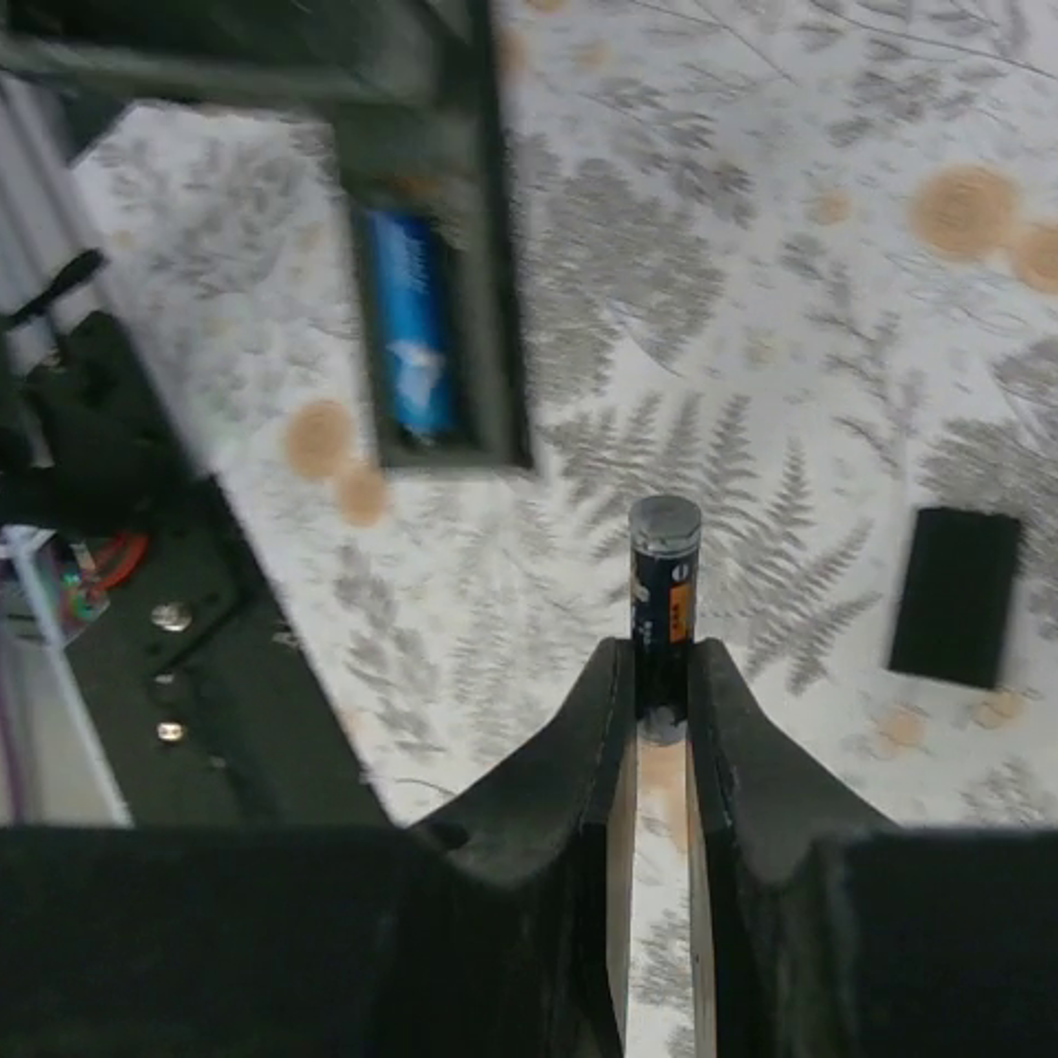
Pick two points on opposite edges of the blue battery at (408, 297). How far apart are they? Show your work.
Real size ≈ 4.5 cm
Edge pixels: (400, 214), (423, 442)
Size in the image = sqrt((423 - 400)^2 + (442 - 214)^2) = 229 px
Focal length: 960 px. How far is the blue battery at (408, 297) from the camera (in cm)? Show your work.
Distance from the camera = focal length * real size / size in the image = 960 * 4.5 / 229 = 18.9 cm
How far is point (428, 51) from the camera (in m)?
0.165
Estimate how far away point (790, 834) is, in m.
0.075
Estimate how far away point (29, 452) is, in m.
0.384
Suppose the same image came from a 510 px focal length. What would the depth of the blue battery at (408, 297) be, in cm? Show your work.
Distance from the camera = focal length * real size / size in the image = 510 * 4.5 / 229 = 10.0 cm
